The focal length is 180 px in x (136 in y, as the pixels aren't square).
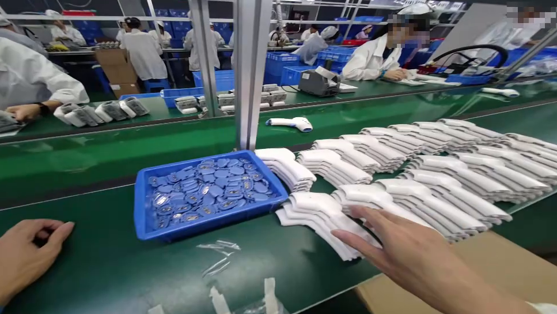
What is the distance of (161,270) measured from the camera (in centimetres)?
24.1

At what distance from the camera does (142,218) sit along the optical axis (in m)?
0.236

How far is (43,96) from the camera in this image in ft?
2.152

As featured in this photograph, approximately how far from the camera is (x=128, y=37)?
2156 mm

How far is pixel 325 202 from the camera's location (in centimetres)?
34.6

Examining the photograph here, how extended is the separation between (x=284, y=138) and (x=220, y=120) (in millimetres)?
281

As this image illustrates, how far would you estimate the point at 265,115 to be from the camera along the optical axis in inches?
40.11

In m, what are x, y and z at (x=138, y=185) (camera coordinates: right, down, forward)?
(-0.256, 0.070, 0.285)

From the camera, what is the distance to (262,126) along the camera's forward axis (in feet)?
2.309

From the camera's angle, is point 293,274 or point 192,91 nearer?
point 293,274

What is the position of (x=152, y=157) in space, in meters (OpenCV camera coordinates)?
(-0.500, 0.001, 0.628)

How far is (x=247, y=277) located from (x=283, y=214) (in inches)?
5.42

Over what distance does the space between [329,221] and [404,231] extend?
4.83 inches

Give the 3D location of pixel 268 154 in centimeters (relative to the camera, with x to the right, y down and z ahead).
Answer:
(-2.8, -0.8, 43.7)

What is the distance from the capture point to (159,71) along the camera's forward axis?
259.3 centimetres

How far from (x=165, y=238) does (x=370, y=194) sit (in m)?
0.381

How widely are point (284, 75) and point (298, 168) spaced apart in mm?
2456

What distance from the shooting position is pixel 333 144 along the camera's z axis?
1.639 feet

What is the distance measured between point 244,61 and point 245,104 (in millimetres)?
89
